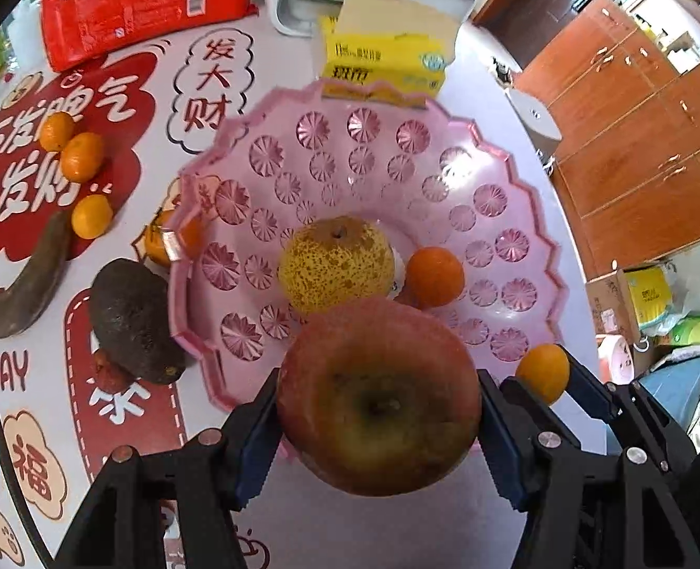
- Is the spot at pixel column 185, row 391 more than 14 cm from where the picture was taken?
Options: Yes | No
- Yes
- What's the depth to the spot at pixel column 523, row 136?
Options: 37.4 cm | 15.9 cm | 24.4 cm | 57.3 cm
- 37.4 cm
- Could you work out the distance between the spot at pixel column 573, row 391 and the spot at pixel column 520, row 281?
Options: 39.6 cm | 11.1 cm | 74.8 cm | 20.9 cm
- 11.1 cm
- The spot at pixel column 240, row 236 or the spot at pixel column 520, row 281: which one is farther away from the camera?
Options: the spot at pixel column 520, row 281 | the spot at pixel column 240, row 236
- the spot at pixel column 520, row 281
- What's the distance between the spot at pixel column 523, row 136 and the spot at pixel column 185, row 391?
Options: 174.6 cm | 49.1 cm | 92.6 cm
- 49.1 cm
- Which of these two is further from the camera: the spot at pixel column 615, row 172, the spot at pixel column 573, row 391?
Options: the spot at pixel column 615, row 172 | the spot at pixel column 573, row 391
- the spot at pixel column 615, row 172
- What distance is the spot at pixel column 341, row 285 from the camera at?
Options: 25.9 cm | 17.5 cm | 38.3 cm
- 17.5 cm
